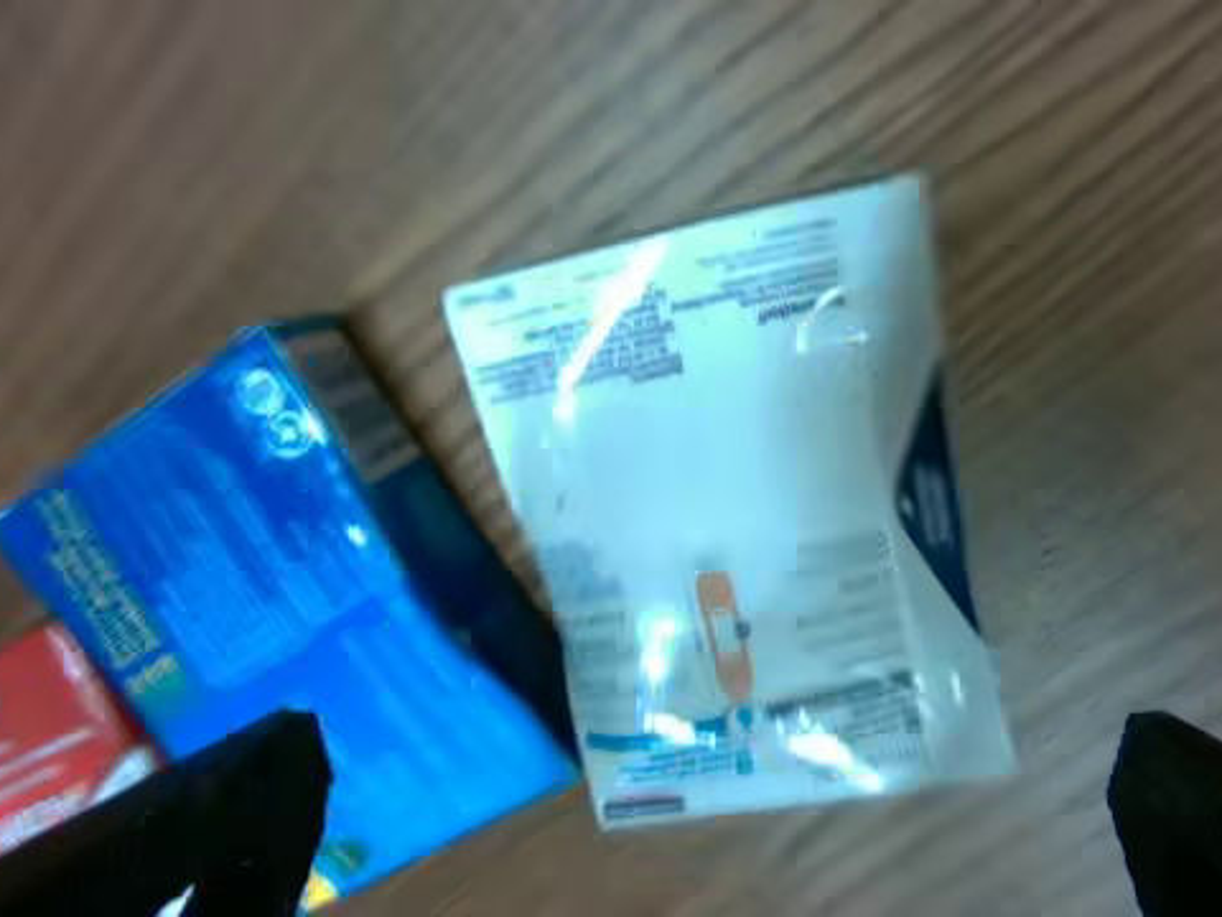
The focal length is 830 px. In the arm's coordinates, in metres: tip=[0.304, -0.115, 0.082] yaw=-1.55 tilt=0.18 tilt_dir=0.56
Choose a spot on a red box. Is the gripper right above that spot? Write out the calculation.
Red box: at (3, 742)
Going straight down, the gripper lands at: (735, 574)
Gap right in the image ≈ -0.169 m
Gap up in the image ≈ -0.056 m
Image right, in the arm's axes = (cos(yaw), sin(yaw)) = (cos(-1.55), sin(-1.55)) = (0.021, -1.000)
Image up, in the arm's axes = (-sin(yaw), cos(yaw)) = (1.000, 0.021)
Move = gap right · image right + gap up · image up = -0.169 · (0.021, -1.000) + (-0.056) · (1.000, 0.021) = (-0.060, 0.168) m
New position = tip + move = (0.304, -0.115) + (-0.060, 0.168) = (0.244, 0.053) m
Distance to move = √((-0.060)² + 0.168²) = 0.178 m
Lined up (within 0.02 m)? 0.178 ≥ 0.02, so no
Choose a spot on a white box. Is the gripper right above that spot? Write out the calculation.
White box: at (742, 485)
Going straight down, the gripper lands at: (735, 574)
Gap right in the image ≈ 0.001 m
Gap up in the image ≈ 0.017 m
Image right, in the arm's axes = (cos(yaw), sin(yaw)) = (cos(-1.55), sin(-1.55)) = (0.021, -1.000)
Image up, in the arm's axes = (-sin(yaw), cos(yaw)) = (1.000, 0.021)
Move = gap right · image right + gap up · image up = 0.001 · (0.021, -1.000) + 0.017 · (1.000, 0.021) = (0.017, -0.001) m
New position = tip + move = (0.304, -0.115) + (0.017, -0.001) = (0.321, -0.116) m
Distance to move = √(0.017² + (-0.001)²) = 0.017 m
Lined up (within 0.02 m)? 0.017 < 0.02, so yes
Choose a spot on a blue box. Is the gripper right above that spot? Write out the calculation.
Blue box: at (260, 587)
Going straight down, the gripper lands at: (735, 574)
Gap right in the image ≈ -0.096 m
Gap up in the image ≈ -0.012 m
Image right, in the arm's axes = (cos(yaw), sin(yaw)) = (cos(-1.55), sin(-1.55)) = (0.021, -1.000)
Image up, in the arm's axes = (-sin(yaw), cos(yaw)) = (1.000, 0.021)
Move = gap right · image right + gap up · image up = -0.096 · (0.021, -1.000) + (-0.012) · (1.000, 0.021) = (-0.014, 0.096) m
New position = tip + move = (0.304, -0.115) + (-0.014, 0.096) = (0.290, -0.019) m
Distance to move = √((-0.014)² + 0.096²) = 0.097 m
Lined up (within 0.02 m)? 0.097 ≥ 0.02, so no
